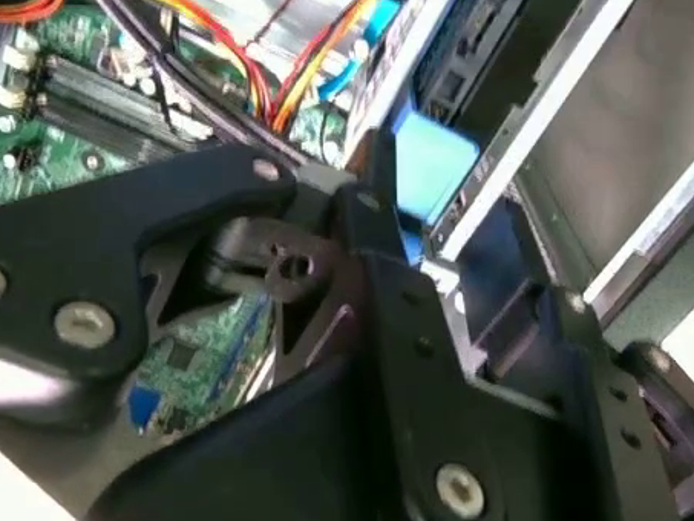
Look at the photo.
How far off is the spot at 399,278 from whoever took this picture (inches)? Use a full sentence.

Relative to the camera, the spot at 399,278 sits at a depth of 3.7 in.

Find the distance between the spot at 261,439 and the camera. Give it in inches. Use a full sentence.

The image puts the spot at 261,439 at a depth of 2.7 in.

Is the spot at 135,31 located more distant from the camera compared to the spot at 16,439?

yes

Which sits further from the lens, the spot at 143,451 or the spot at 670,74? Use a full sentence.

Ranking the spot at 670,74 and the spot at 143,451 by depth, the farther comes out as the spot at 670,74.

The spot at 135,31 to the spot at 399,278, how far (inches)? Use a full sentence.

A string stretched from the spot at 135,31 to the spot at 399,278 would measure 6.9 in.

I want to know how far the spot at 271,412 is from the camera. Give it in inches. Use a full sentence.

Judging by eye, the spot at 271,412 is 2.9 in from the camera.

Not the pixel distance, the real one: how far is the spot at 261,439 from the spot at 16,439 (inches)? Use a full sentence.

The segment joining the spot at 261,439 and the spot at 16,439 has a length of 1.0 in.

